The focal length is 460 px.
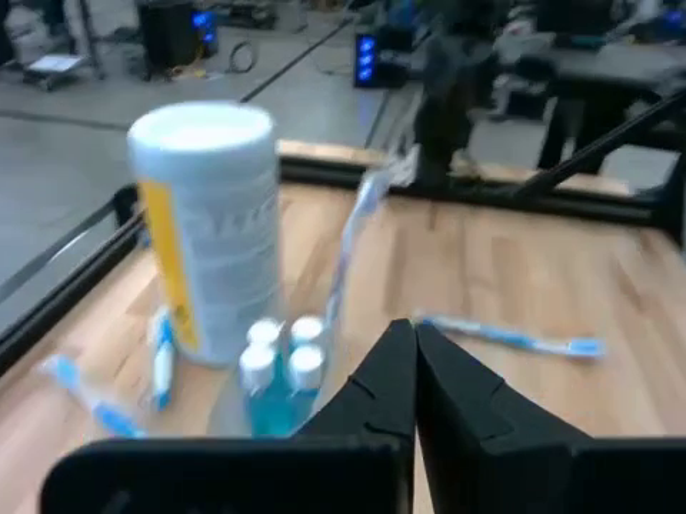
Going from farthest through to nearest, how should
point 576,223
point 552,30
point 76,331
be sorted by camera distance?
1. point 552,30
2. point 576,223
3. point 76,331

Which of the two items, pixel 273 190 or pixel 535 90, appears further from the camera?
pixel 535 90

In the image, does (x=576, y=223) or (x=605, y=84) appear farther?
(x=605, y=84)

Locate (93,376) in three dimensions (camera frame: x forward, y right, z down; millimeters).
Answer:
(418, -220, 106)

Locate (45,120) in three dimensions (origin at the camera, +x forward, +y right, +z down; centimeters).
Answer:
(316.9, -197.3, -90.5)

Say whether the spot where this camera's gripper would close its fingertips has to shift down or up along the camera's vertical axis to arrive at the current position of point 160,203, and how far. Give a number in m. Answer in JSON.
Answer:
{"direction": "up", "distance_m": 0.057}

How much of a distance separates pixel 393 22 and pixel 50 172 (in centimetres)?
267.9

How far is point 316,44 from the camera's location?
493.8cm

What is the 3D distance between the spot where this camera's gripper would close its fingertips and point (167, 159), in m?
0.256

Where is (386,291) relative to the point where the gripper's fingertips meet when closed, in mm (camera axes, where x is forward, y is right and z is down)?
(423, 34, 20)

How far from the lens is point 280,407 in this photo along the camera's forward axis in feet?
1.097

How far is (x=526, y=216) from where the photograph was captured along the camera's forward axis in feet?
2.278

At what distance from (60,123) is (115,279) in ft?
10.452

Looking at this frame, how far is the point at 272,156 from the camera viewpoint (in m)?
0.356

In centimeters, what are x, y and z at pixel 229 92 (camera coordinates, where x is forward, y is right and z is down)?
(379.5, -91.2, -133.1)

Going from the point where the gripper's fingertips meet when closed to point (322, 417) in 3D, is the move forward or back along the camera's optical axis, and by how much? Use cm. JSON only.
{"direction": "back", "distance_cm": 4.4}

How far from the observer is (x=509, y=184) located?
2.354 ft

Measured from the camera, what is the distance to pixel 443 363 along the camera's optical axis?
0.270ft

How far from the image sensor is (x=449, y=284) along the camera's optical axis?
546 mm

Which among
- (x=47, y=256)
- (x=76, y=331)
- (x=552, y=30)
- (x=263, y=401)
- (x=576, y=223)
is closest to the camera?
(x=263, y=401)

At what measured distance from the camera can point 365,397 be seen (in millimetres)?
69

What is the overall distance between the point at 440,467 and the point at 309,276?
18.70 inches

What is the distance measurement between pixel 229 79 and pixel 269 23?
1567 millimetres

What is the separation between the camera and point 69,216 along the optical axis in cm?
223.2

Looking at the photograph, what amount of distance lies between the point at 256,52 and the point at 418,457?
4.975 m

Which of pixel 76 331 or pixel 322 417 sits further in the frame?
pixel 76 331

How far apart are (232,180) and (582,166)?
0.547 meters
